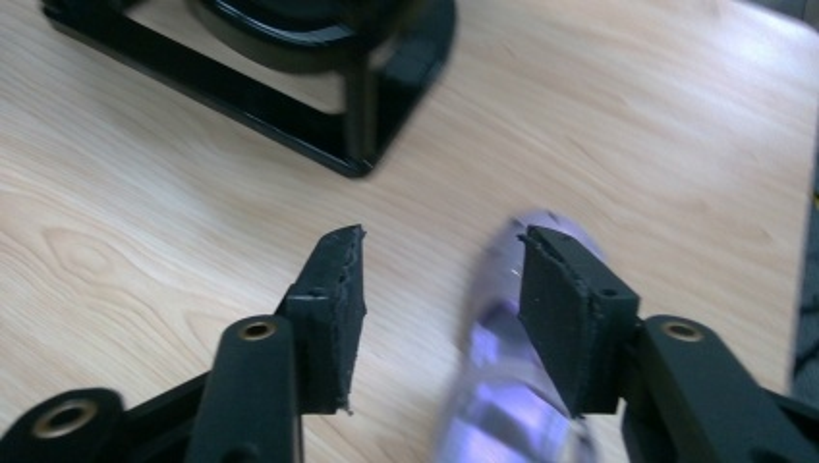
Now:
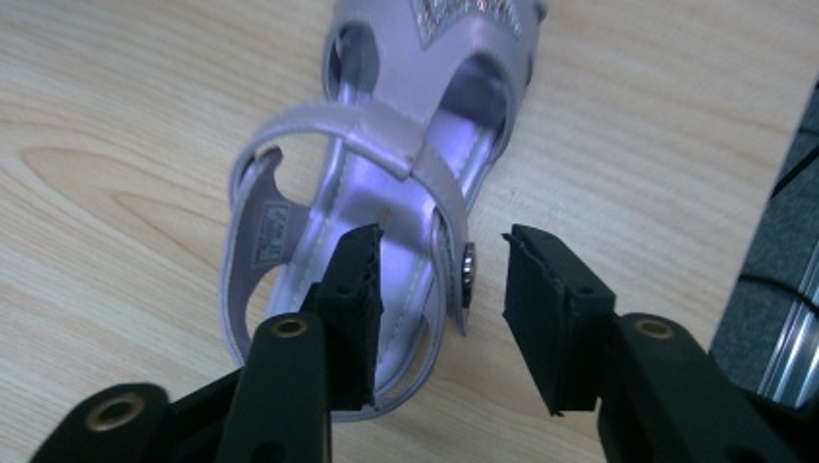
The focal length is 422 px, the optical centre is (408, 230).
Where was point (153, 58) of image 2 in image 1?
hidden
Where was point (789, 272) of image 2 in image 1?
out of view
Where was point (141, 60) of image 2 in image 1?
hidden
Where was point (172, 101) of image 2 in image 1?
hidden
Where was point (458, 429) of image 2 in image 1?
out of view
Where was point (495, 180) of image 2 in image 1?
hidden
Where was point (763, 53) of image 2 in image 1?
[754, 331]
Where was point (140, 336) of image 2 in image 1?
out of view
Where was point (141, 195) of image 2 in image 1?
hidden
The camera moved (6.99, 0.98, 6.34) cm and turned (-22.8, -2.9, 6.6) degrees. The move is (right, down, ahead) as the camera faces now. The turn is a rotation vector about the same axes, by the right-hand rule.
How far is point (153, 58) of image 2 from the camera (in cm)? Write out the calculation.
In image 1: hidden, so can't triangulate
Estimated depth ≈ 16.4 cm
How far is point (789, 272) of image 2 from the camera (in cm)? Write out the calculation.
In image 1: out of view, so can't triangulate
Estimated depth ≈ 77.7 cm
